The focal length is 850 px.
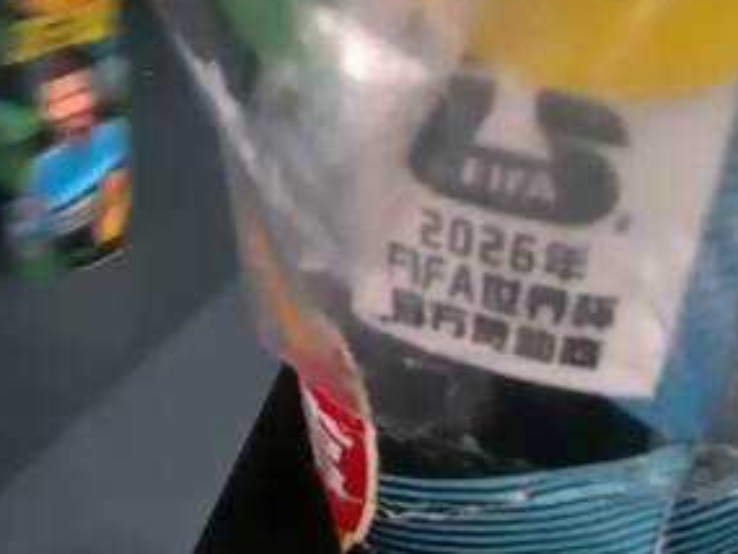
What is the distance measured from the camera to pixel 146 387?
393 mm

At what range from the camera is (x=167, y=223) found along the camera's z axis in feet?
1.630

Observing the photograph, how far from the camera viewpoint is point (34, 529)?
0.327 metres

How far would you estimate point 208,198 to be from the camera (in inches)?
20.57

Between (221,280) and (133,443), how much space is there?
12.2 centimetres

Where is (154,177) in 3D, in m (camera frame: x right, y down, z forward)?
(-0.131, -0.060, 0.531)

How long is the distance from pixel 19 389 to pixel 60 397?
18mm

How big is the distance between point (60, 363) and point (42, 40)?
144mm

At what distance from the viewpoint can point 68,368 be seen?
15.57 inches

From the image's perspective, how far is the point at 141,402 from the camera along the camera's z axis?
38.5 centimetres

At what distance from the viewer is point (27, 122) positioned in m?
0.398

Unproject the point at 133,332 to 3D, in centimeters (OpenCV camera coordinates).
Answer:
(-11.4, 2.8, 42.0)

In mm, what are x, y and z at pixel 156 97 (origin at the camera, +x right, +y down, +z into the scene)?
(-145, -123, 598)

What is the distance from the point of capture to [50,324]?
41.7cm

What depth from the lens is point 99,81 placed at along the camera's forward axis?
0.419 metres
